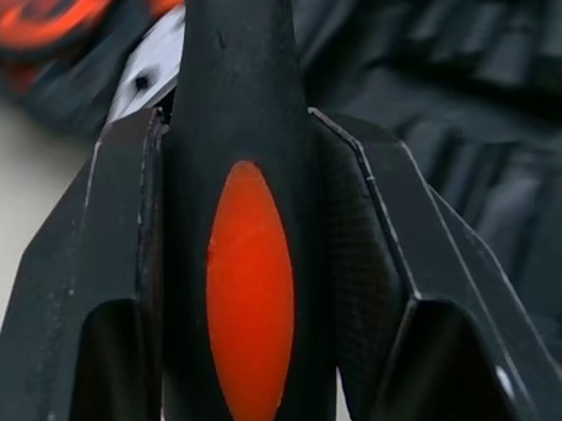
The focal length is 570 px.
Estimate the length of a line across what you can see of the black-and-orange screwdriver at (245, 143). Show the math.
Actual span ≈ 2.1 cm
Edges: (165, 143), (315, 143)
Apparent span = 315 − 165 = 150 px
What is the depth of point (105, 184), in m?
0.067
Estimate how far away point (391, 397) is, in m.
0.062
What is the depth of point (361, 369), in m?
0.064
